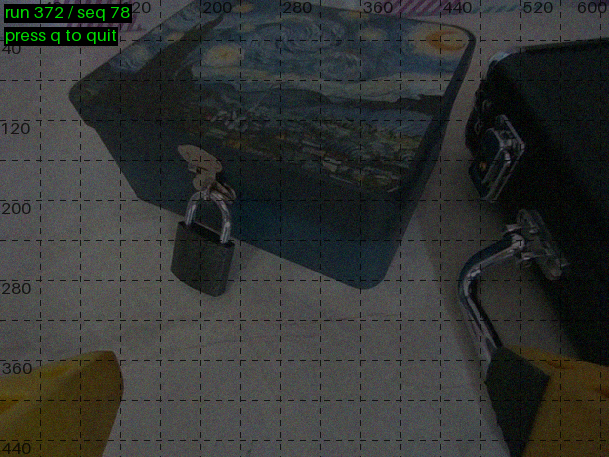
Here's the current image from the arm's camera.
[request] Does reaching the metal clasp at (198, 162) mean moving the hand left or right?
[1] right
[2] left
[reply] [2] left
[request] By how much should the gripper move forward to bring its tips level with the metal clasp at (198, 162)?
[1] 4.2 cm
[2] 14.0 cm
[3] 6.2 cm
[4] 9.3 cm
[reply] [4] 9.3 cm
